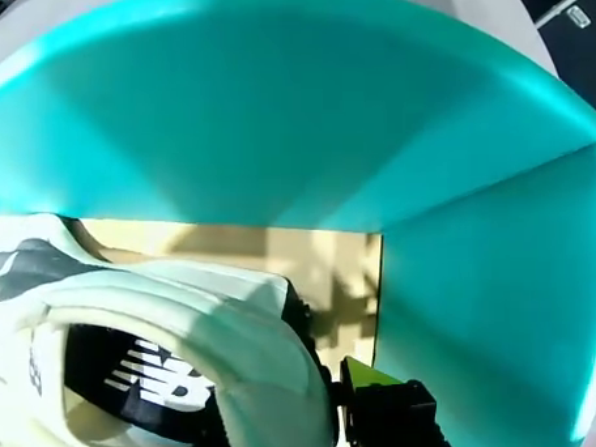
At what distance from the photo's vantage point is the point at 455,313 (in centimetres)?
7.8

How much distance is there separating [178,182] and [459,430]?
0.125 m

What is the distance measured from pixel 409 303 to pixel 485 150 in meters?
0.085

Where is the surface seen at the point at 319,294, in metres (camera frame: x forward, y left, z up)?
(0.152, -0.012, -0.040)

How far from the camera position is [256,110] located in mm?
47

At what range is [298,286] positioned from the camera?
0.499ft

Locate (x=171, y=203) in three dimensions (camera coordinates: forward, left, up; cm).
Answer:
(11.2, 5.5, 1.0)

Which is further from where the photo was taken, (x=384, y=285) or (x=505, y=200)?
(x=384, y=285)

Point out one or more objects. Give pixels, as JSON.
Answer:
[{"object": "white sneaker", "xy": [119, 339]}]

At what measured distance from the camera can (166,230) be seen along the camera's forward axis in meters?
0.151

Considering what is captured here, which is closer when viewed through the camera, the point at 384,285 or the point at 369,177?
the point at 369,177

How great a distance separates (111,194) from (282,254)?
9.6 centimetres

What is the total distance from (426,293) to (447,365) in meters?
0.031

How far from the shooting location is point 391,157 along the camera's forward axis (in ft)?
0.201

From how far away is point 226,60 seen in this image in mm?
34

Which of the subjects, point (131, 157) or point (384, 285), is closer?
point (131, 157)

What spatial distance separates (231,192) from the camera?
0.316ft

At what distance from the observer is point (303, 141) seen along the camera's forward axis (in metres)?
0.058
